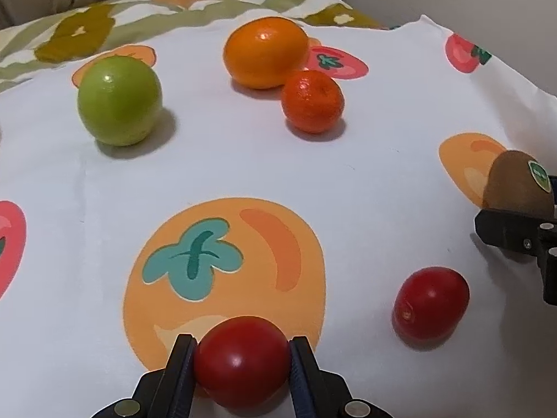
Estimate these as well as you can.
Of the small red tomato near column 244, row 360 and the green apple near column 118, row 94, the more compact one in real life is the small red tomato.
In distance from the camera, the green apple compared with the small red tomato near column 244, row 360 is farther.
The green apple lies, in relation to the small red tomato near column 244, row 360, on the left side of it in the image.
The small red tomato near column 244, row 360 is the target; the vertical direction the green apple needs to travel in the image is down.
